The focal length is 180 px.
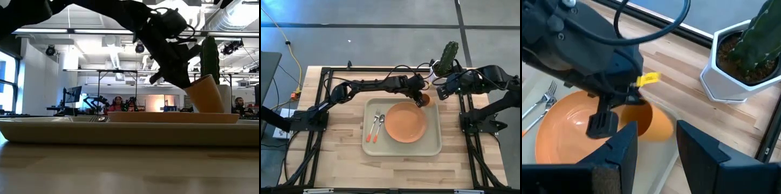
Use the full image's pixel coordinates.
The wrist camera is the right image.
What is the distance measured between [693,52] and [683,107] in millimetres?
154

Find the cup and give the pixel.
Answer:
(650, 123)

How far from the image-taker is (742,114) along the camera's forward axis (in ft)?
1.41

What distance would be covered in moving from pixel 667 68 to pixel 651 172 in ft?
0.86

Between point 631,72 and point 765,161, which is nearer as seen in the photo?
point 631,72

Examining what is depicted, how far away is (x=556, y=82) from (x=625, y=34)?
241mm

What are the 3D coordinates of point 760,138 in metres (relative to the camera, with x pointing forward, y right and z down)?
(0.414, 0.250, 0.095)

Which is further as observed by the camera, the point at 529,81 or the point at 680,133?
the point at 529,81

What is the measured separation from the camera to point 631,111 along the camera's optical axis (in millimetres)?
352

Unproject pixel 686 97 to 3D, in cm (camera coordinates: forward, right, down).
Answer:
(45.0, 8.7, 0.2)

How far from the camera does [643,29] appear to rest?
0.51 meters

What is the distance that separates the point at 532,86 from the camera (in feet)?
1.57

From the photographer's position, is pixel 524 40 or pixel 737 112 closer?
pixel 524 40

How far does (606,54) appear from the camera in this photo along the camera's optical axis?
17.9 centimetres

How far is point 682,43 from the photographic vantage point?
493 mm

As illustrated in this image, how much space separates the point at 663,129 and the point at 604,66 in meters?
0.20

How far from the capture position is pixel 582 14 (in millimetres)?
158

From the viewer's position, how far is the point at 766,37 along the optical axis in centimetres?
24.7
